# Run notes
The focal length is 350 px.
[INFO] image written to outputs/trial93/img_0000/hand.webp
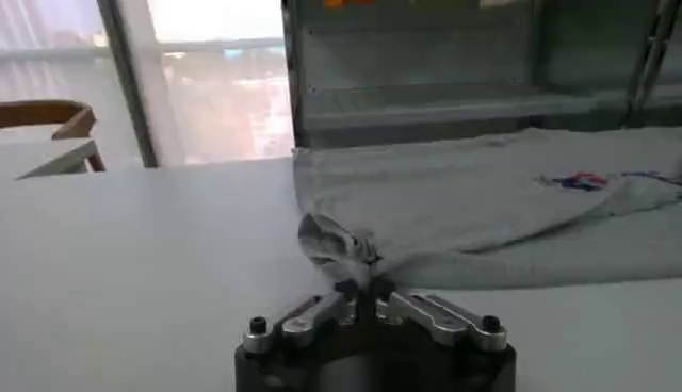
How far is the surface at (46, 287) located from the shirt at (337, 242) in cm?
20.6
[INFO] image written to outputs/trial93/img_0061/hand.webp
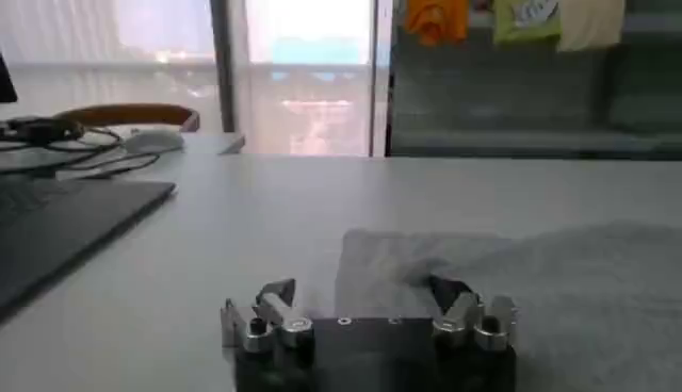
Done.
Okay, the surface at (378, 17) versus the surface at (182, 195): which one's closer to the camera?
surface at (182, 195)
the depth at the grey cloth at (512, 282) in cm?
25.5
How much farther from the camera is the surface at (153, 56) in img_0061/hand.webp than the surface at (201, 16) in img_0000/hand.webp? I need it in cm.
26.8
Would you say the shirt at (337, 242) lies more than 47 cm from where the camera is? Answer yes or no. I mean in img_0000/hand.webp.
No
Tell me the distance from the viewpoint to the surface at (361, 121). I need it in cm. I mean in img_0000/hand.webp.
100.2
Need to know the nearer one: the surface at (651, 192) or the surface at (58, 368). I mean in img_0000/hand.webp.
surface at (58, 368)
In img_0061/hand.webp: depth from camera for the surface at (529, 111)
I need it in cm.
148.0
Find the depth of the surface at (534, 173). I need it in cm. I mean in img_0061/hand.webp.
54.7
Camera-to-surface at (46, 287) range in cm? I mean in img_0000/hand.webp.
24.3
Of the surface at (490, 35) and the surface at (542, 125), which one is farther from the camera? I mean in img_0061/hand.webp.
surface at (542, 125)
